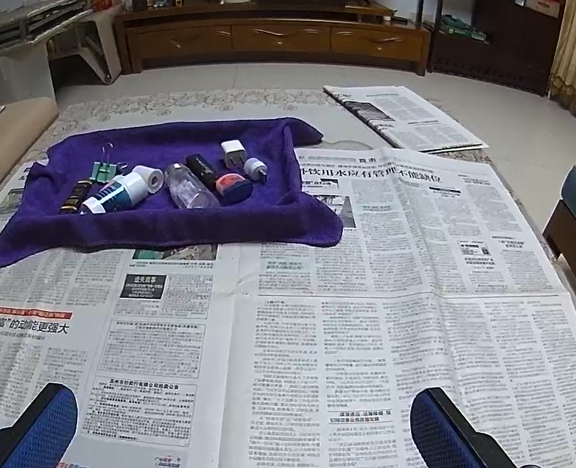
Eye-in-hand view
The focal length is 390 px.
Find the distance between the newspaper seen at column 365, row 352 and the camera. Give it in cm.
31.5 centimetres
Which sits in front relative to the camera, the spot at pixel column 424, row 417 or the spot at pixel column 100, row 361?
the spot at pixel column 424, row 417
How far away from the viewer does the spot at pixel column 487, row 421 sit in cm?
26.4 centimetres
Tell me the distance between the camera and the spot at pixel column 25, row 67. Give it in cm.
129.8 centimetres
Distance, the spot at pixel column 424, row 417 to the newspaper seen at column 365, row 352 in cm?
22.5 centimetres
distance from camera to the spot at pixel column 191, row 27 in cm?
196.0 centimetres
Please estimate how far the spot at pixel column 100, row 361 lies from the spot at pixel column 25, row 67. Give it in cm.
161.7 centimetres
